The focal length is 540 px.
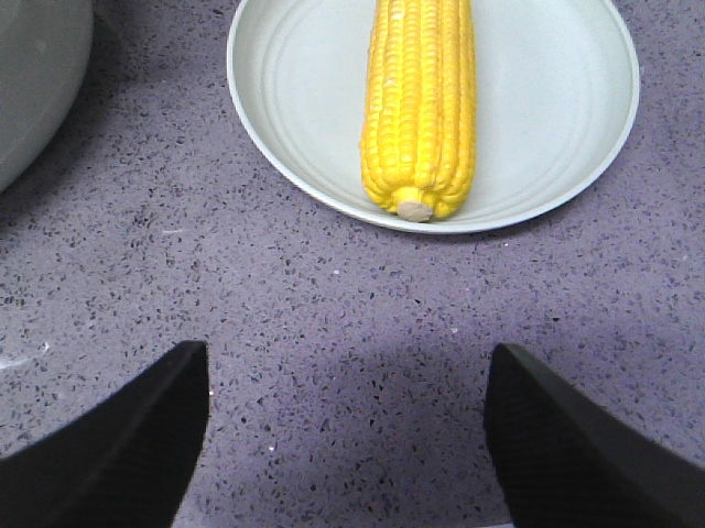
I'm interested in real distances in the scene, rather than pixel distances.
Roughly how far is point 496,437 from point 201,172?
0.633 ft

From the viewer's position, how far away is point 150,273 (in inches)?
9.37

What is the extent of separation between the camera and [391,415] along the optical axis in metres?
0.21

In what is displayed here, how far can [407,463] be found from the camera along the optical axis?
20.8cm

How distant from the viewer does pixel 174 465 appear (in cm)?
9.5

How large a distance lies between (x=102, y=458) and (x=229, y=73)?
21.3 centimetres

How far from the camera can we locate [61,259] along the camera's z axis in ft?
0.79

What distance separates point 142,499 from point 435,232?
0.16m

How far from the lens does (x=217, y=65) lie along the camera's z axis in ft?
0.95

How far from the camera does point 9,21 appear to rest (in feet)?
0.70

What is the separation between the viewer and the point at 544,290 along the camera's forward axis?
0.24m

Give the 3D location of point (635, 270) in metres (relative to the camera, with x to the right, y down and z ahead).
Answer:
(0.126, 0.011, 0.245)

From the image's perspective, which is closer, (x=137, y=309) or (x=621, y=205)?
(x=137, y=309)

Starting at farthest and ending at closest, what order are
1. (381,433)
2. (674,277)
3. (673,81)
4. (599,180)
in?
(673,81)
(599,180)
(674,277)
(381,433)

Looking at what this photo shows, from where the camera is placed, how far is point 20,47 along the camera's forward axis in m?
0.22

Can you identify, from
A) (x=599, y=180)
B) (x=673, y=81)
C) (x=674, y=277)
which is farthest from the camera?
(x=673, y=81)

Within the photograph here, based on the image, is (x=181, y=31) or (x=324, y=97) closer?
(x=324, y=97)

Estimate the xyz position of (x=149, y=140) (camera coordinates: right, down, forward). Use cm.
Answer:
(-9.9, -5.1, 26.7)

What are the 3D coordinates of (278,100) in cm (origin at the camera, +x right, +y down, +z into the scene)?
(-3.7, -7.2, 27.0)

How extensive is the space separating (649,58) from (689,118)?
42mm

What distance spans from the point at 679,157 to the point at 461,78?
125 mm

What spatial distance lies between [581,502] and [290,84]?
0.24m
